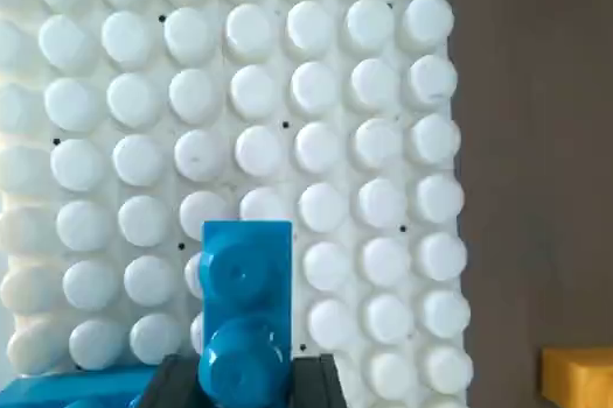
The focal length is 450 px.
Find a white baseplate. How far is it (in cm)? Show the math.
Pixel: (252, 103)
Edge pixels: (2, 209), (459, 186)
Apparent size = √((459 - 2)² + (209 - 186)²) = 458 px
Physical size ≈ 24.0 cm
Depth = focal length × physical size / apparent size = 450 × 24.0 / 458 = 23.6 cm
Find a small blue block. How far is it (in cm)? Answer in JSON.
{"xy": [244, 347], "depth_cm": 12.0}
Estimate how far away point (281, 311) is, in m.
0.136
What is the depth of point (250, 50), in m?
0.234
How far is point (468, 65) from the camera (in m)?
0.276
